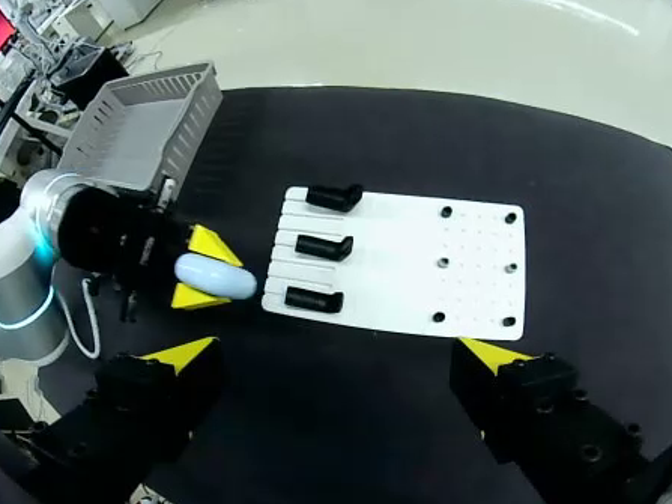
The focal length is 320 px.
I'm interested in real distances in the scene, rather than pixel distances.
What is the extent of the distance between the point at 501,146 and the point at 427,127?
0.106m

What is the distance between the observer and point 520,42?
1304 mm

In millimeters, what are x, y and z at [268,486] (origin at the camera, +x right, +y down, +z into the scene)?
(-83, 283, 300)

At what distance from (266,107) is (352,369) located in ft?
1.310

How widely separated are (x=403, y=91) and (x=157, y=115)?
470mm

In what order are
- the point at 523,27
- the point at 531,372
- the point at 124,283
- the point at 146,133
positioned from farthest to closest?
1. the point at 523,27
2. the point at 146,133
3. the point at 124,283
4. the point at 531,372

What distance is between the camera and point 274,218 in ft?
1.301

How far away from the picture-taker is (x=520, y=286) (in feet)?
1.026

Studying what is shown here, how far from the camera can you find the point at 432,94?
414mm

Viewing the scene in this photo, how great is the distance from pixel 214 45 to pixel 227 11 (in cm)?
53.8

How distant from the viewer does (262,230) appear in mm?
395

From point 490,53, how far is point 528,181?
4.865ft

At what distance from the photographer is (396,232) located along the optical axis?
35.8 cm

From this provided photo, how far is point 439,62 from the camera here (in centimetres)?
135.1

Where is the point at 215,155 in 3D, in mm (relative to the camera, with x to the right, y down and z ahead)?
(-186, -145, 449)

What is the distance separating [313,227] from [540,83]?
157.4 centimetres

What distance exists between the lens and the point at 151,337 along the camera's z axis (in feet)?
1.246

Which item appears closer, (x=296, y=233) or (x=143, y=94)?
(x=296, y=233)

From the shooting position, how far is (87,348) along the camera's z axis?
0.391m

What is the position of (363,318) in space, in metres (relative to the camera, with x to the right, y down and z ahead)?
(0.029, 0.071, 0.337)

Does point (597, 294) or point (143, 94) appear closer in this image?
point (597, 294)

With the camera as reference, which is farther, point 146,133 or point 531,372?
point 146,133

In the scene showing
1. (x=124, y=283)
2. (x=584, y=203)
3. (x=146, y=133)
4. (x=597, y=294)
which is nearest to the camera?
(x=124, y=283)
